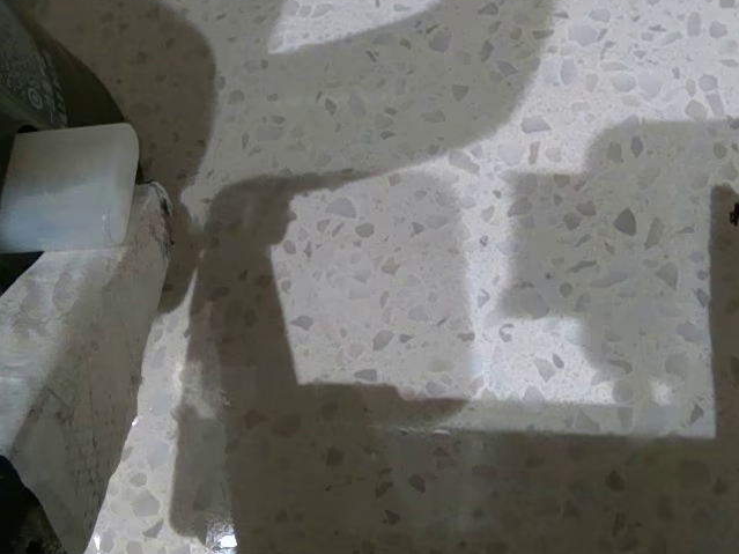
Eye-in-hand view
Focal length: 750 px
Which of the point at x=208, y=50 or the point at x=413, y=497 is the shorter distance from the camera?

Between the point at x=208, y=50 and the point at x=413, y=497, the lens is nearest to the point at x=413, y=497.

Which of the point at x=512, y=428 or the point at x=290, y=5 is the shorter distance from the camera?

Between the point at x=512, y=428 and the point at x=290, y=5, the lens is nearest to the point at x=512, y=428.

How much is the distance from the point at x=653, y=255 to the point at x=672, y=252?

The direct distance between the point at x=653, y=255 and the point at x=672, y=252 works out to 0.003 meters.

